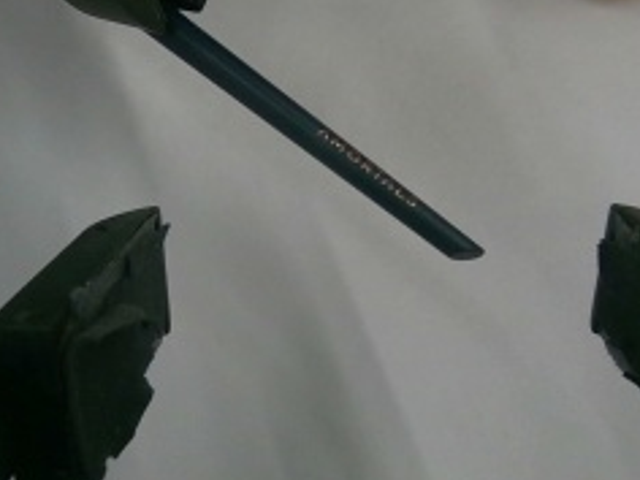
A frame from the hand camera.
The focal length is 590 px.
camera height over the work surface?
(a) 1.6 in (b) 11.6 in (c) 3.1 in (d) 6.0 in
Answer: (d)
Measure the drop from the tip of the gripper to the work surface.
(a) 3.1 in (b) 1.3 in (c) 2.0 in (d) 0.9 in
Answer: (c)
